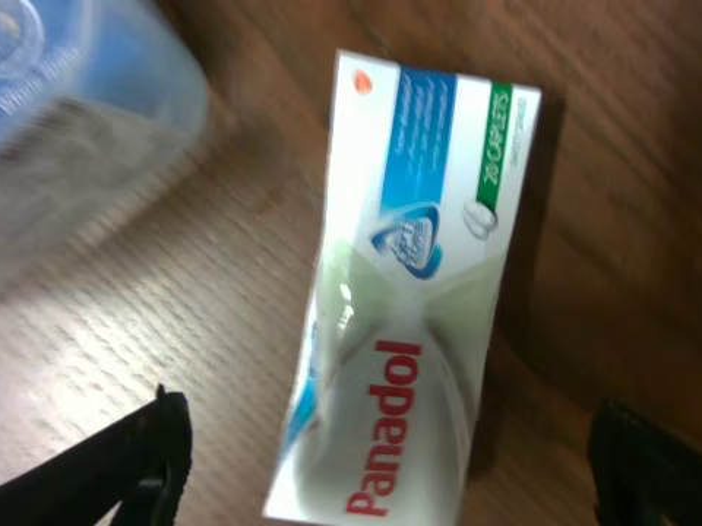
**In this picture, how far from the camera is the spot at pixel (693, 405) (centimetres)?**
The z-distance from the camera to the spot at pixel (693, 405) is 14.0 cm.

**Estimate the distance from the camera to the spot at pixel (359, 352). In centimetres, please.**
The range from the camera to the spot at pixel (359, 352) is 11.2 cm.

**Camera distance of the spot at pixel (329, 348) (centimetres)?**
The distance from the camera to the spot at pixel (329, 348) is 11.4 cm.

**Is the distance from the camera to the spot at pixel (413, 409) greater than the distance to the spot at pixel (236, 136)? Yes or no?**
No.

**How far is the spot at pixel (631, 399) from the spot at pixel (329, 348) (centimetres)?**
A string stretched from the spot at pixel (631, 399) to the spot at pixel (329, 348) would measure 9.9 cm.

